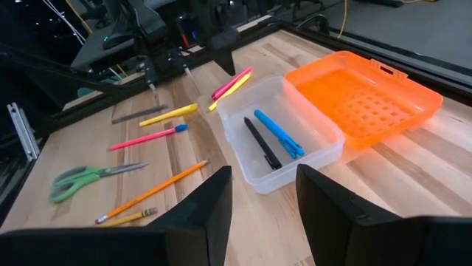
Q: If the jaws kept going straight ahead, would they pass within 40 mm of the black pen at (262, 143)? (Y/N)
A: N
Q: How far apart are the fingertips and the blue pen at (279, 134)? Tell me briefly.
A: The blue pen at (279, 134) is 249 mm away.
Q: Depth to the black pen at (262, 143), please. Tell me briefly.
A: The black pen at (262, 143) sits about 360 mm away.
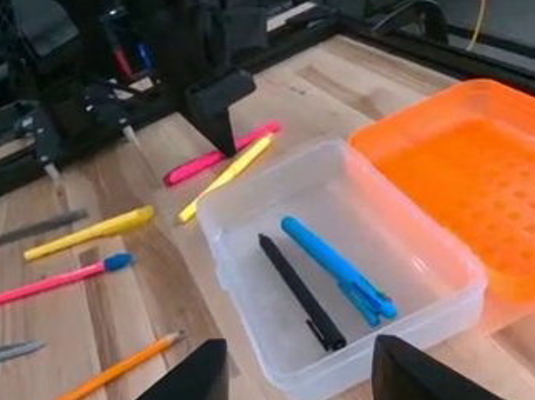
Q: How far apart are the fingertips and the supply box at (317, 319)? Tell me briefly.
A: The supply box at (317, 319) is 234 mm away.
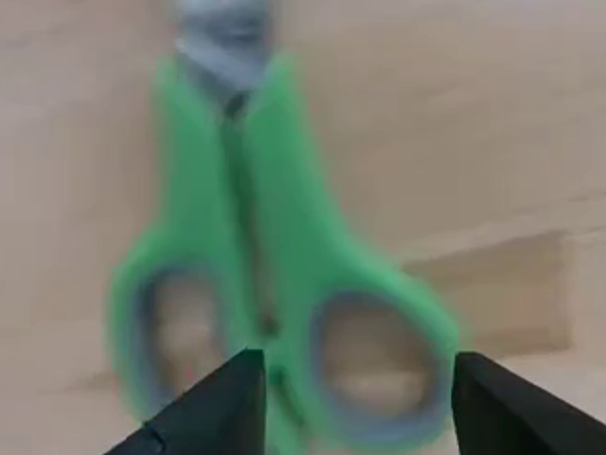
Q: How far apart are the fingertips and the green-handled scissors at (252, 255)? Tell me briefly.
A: The green-handled scissors at (252, 255) is 37 mm away.
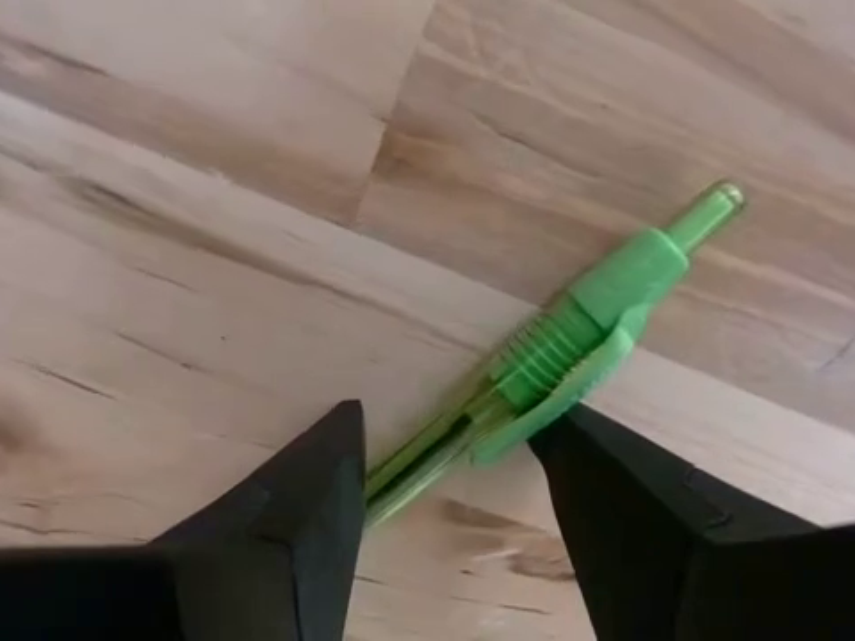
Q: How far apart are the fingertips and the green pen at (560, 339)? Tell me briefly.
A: The green pen at (560, 339) is 37 mm away.
